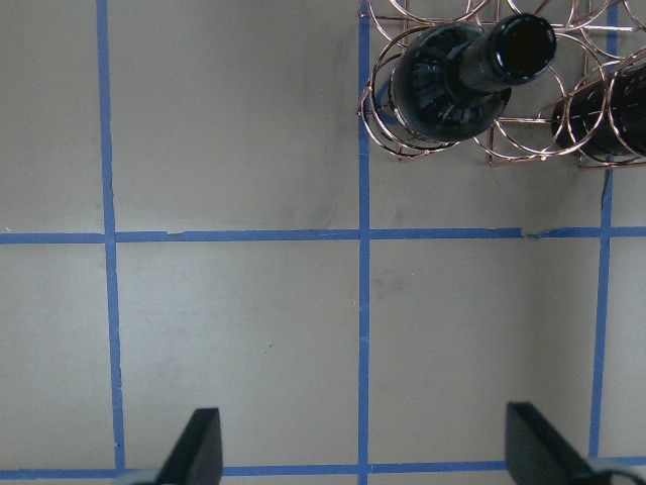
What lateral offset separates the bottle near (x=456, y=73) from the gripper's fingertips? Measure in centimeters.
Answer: Right 5.5 centimeters.
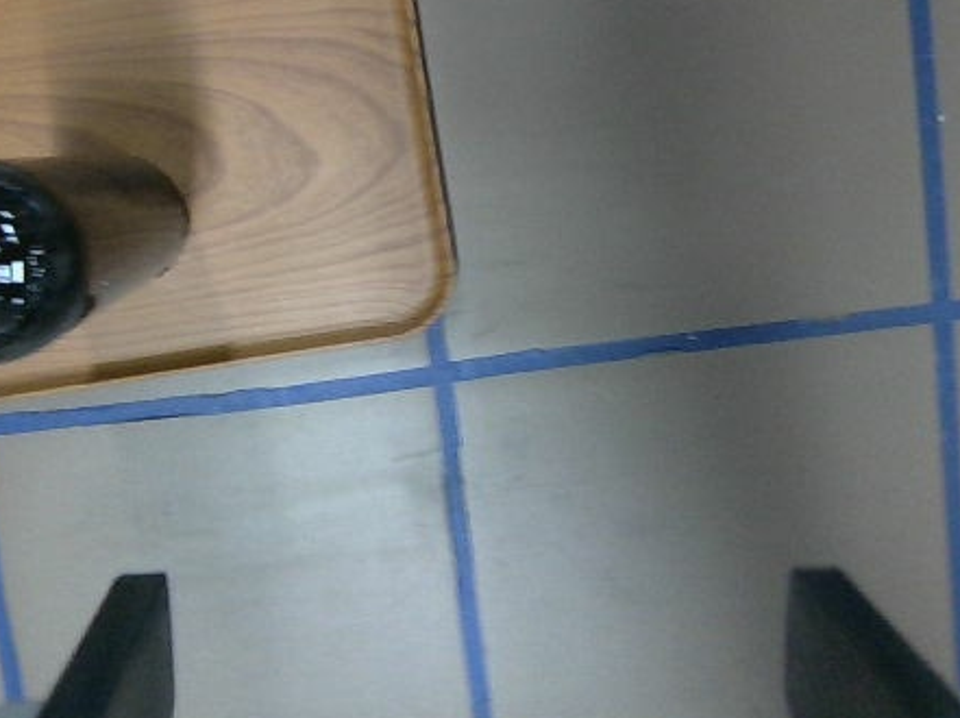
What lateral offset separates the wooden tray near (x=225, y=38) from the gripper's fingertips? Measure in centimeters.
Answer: Left 9.4 centimeters.
